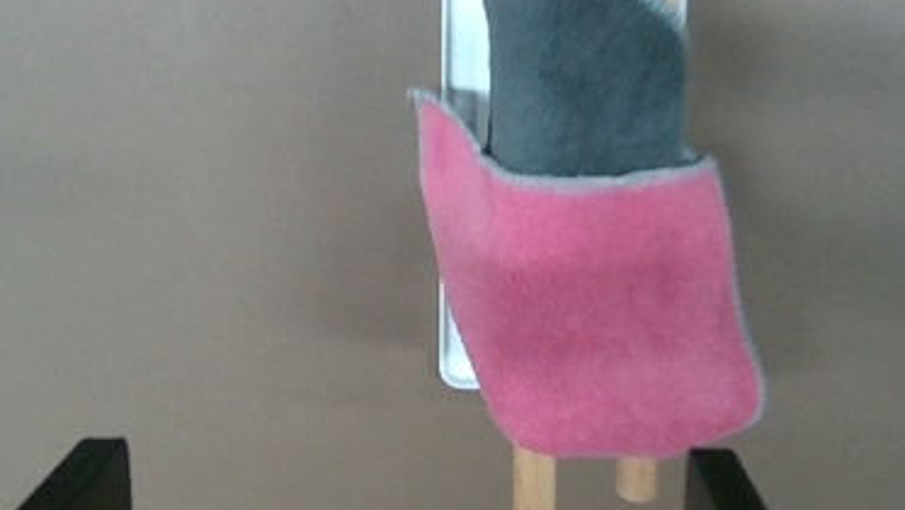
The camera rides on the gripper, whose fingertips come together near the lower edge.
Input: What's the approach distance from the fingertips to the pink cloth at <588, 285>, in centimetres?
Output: 14.6
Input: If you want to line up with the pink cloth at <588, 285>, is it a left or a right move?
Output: right
